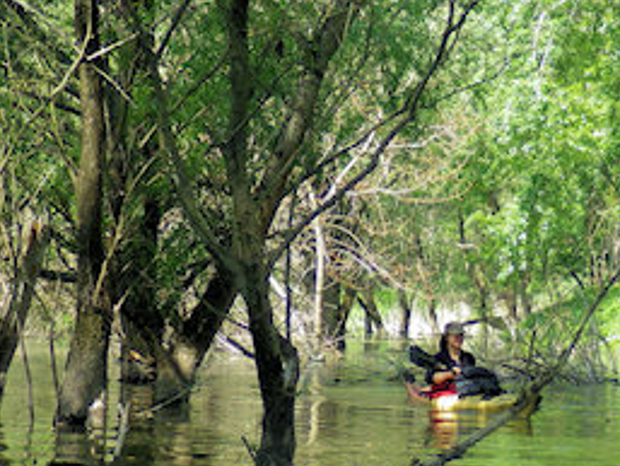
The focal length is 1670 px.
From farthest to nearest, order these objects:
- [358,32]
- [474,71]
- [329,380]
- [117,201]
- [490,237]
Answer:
[490,237] > [474,71] > [329,380] > [117,201] > [358,32]

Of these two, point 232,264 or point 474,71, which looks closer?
point 232,264

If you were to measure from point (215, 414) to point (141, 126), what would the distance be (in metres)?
7.46

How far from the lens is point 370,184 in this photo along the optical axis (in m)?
27.8

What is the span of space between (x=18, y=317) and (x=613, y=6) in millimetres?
21167

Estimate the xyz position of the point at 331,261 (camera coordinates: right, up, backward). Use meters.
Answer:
(0.40, -0.54, -30.97)

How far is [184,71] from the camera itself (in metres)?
13.8

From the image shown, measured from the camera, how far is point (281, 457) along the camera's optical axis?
10718 mm

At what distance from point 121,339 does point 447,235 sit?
28246 millimetres

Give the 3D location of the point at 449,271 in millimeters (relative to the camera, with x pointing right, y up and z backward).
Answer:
(4536, -1248, -54096)

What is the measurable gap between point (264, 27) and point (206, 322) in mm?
10768

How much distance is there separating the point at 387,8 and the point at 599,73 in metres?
22.0

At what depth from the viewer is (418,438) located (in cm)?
1756

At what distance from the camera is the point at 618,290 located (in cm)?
4019

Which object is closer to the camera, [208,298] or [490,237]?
[208,298]

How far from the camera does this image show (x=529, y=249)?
3719 cm

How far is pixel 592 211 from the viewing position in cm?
3530

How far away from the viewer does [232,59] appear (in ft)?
31.4

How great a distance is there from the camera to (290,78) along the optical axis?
11122 millimetres

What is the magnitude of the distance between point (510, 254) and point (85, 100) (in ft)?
76.5

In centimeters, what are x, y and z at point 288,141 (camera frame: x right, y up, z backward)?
(-12, 54, -991)

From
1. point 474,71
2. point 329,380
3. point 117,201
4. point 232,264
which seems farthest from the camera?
point 474,71
